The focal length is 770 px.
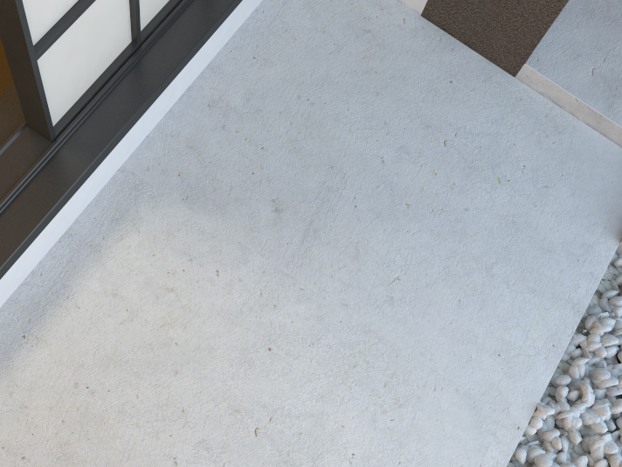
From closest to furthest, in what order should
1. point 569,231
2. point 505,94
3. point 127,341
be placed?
point 127,341, point 569,231, point 505,94

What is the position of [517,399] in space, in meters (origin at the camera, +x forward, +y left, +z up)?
(1.80, -0.50, -0.39)

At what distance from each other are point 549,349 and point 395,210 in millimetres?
516

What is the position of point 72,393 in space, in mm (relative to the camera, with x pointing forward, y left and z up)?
(1627, 511, -341)

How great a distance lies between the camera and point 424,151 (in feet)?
6.71

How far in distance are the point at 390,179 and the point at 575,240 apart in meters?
0.51

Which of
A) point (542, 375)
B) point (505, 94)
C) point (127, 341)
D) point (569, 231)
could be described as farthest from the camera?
point (505, 94)

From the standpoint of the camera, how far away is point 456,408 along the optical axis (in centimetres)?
177

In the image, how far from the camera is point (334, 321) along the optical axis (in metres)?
1.80

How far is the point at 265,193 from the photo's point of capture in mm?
1909

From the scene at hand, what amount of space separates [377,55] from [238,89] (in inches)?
15.7

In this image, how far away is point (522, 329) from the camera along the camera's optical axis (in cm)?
188

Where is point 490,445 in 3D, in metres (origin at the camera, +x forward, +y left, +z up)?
(1.74, -0.42, -0.49)

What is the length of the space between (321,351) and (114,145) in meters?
0.65

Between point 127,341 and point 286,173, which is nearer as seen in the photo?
point 127,341

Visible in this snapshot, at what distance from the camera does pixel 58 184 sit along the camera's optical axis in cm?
167

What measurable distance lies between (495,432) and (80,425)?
3.07 feet

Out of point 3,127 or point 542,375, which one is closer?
point 3,127

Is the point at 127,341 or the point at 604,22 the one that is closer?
the point at 127,341

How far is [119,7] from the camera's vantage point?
168cm

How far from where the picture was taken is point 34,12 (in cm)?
141

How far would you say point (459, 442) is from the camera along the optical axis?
5.69 feet

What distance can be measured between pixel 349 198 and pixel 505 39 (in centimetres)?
62
